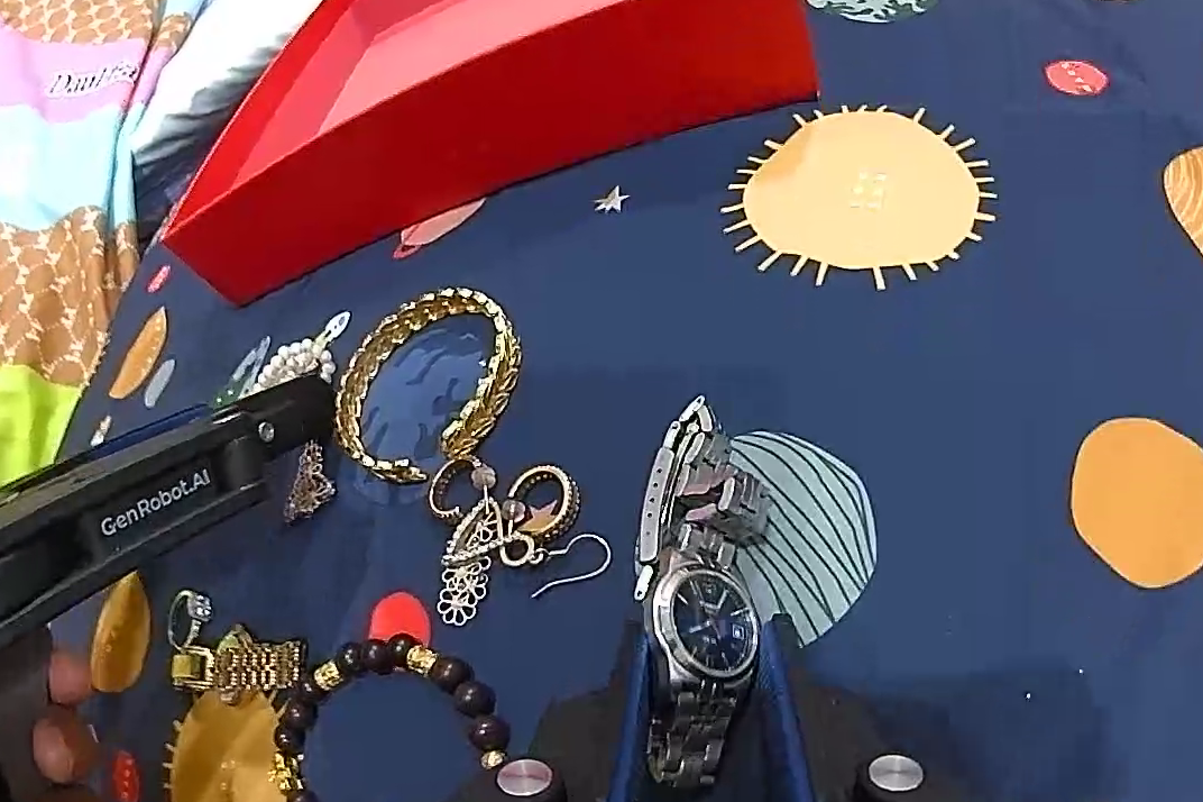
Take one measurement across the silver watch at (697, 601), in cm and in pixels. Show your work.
Real size ~ 7.5 cm
Edge pixels: (689, 788), (707, 404)
Size in pixels = sqrt((707 - 689)**2 + (788 - 404)**2) = 384 px
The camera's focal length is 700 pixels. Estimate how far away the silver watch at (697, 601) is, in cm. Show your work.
Distance from the camera = focal length * real size / size in pixels = 700 * 7.5 / 384 = 13.7 cm
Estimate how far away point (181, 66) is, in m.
0.40
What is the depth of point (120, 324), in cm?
29.7
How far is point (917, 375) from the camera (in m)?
0.14
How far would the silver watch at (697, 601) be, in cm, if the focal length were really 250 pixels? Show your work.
Distance from the camera = focal length * real size / size in pixels = 250 * 7.5 / 384 = 4.9 cm
